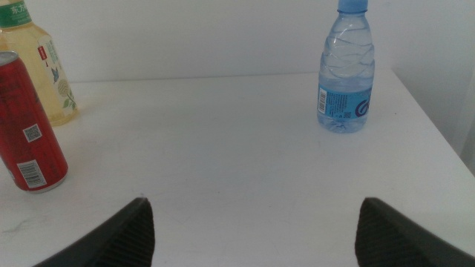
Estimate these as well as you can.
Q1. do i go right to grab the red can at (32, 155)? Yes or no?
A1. no

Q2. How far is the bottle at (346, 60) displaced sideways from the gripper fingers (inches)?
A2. 4.8 inches to the right

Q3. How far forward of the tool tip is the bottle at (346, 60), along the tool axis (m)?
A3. 0.300 metres

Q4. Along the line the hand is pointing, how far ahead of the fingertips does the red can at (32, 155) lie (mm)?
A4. 224 millimetres

